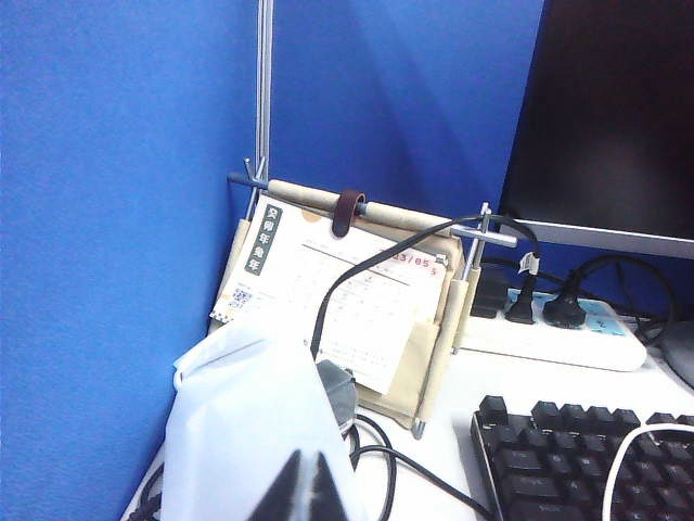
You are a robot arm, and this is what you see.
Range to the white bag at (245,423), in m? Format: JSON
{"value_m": 0.278}
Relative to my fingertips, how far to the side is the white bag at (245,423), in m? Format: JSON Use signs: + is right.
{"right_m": -0.054}
